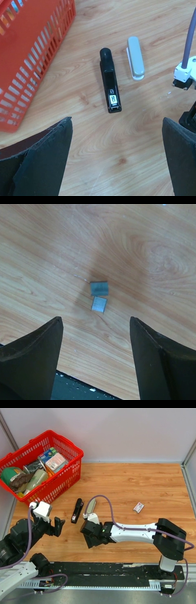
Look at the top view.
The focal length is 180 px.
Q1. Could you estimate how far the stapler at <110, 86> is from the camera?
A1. 39.8 cm.

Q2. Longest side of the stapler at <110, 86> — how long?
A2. 15.1 cm.

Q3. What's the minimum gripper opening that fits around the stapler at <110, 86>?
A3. 3.2 cm.

